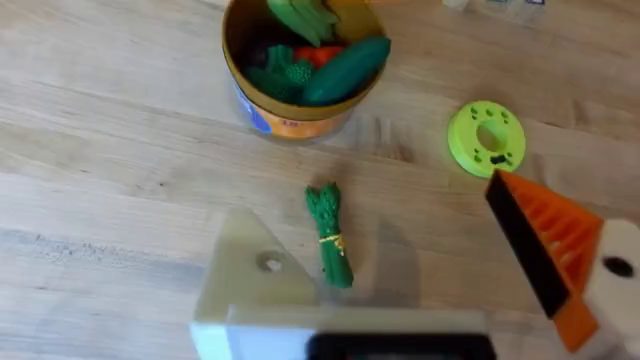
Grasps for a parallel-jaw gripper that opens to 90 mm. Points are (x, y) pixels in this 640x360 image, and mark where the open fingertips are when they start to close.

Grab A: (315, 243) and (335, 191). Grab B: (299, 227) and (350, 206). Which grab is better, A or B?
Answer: B

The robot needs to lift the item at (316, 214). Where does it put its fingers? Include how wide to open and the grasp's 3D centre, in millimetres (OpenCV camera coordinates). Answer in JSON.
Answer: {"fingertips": [[305, 237], [347, 232]], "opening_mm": 44, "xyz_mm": [9, 52, 368]}

